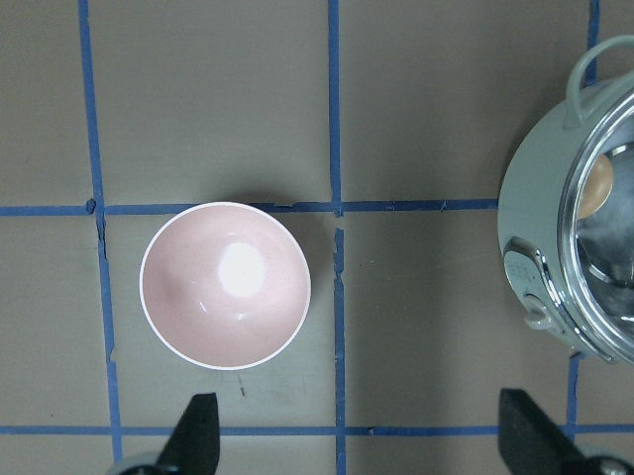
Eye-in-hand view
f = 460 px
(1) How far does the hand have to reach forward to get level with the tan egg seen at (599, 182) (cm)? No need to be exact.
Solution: About 22 centimeters along the axis.
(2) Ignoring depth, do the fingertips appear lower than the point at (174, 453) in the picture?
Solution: No.
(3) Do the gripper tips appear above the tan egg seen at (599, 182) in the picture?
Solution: No.
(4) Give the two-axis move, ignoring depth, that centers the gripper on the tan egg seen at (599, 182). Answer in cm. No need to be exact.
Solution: Jog 21 centimeters to the right and 8 centimeters up.
